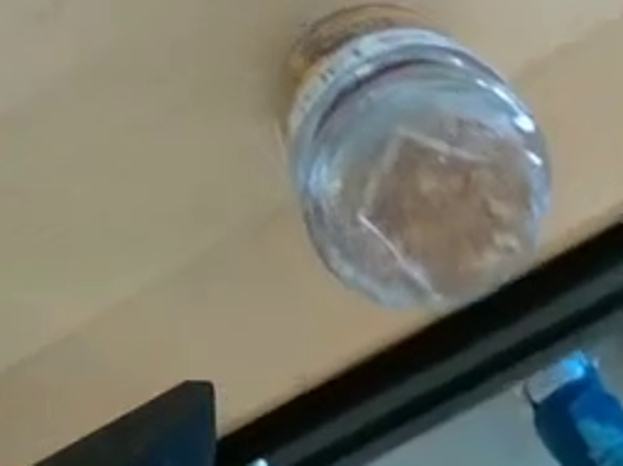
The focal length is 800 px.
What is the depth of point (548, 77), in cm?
17.4
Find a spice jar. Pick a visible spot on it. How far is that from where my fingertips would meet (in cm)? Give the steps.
Where the fingertips would meet: pixel (426, 419), depth ≈ 11.0 cm
Spice jar: pixel (413, 138), depth ≈ 11.4 cm
Forward = object depth - fingertip depth = 11.4 - 11.0 = 0.4 cm
Right of the fingertips ≈ -0.2 cm
Down from the fingertips ≈ -3.9 cm
Distance = √(forward² + right² + down²) = √(0.4² + (-0.2)² + (-3.9)²) = 3.9 cm
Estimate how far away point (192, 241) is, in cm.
17.7
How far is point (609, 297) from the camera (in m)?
0.204
